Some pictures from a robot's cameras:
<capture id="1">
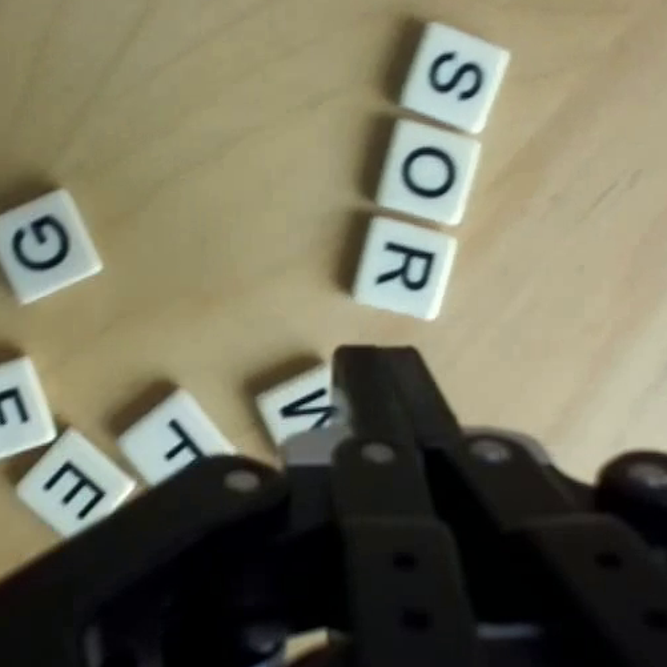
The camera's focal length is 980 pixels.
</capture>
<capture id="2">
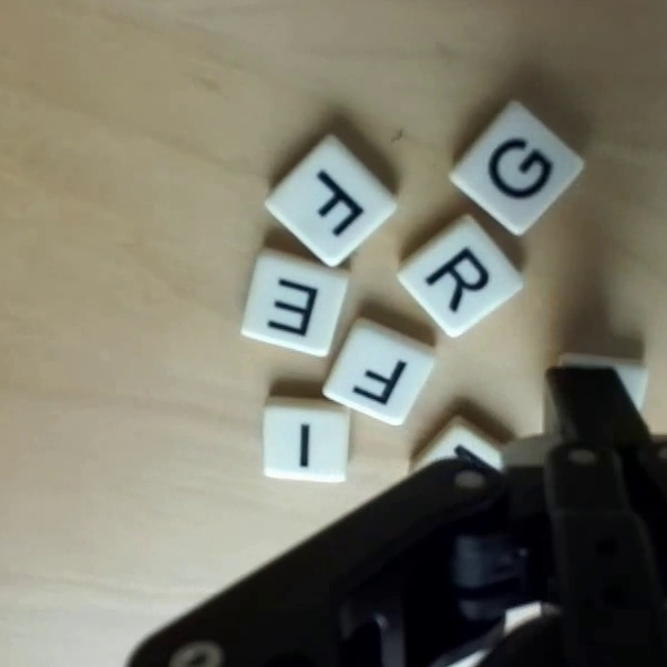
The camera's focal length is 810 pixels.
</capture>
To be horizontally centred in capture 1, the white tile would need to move right.
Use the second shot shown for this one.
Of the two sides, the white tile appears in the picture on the right.
